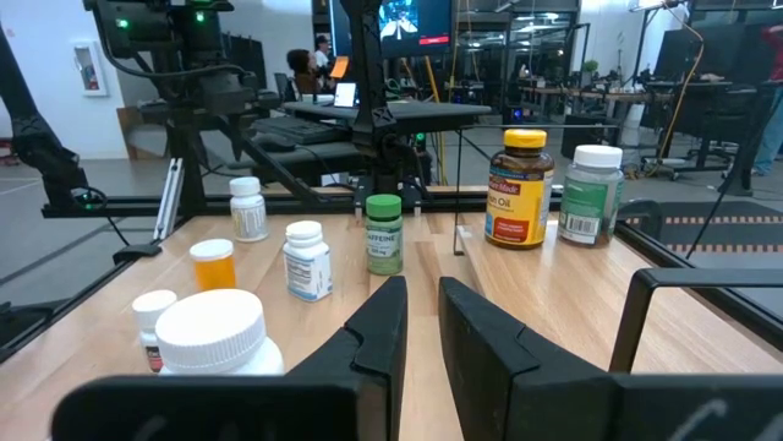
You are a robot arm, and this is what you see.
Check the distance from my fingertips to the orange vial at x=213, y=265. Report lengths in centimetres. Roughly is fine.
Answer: About 38 centimetres.
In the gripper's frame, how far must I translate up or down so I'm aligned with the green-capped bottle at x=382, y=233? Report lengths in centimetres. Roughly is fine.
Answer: Down: 13 centimetres.
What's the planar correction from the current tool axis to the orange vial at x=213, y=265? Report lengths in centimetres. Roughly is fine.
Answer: Left: 20 centimetres / down: 14 centimetres.
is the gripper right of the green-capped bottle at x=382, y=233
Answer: Yes.
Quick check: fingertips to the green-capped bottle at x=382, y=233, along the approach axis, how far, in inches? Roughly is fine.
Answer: About 14 inches.
